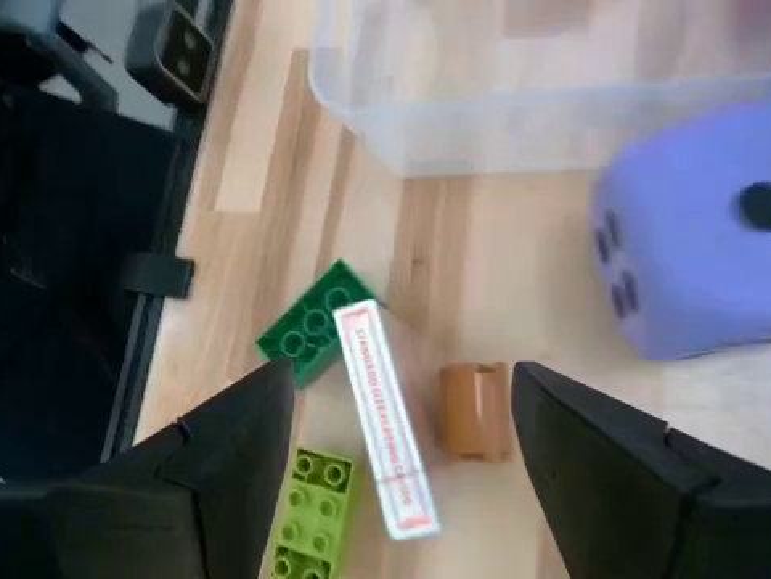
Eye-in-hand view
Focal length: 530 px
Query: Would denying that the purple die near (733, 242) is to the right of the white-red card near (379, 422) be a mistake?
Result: Yes.
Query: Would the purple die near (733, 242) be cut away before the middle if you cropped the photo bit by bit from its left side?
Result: No.
